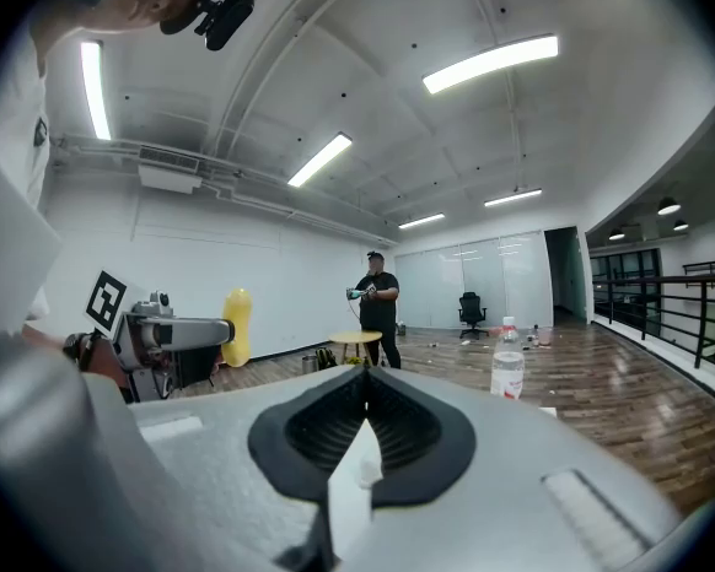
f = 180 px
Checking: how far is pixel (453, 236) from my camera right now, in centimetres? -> Roughly 473.2 centimetres.
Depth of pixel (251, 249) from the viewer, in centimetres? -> Roughly 319.7 centimetres.
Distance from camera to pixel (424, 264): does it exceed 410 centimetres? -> Yes.
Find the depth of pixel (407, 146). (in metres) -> Roughly 2.732 metres.
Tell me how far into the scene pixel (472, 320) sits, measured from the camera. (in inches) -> Roughly 149.4 inches.
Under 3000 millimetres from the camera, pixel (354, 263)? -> No.
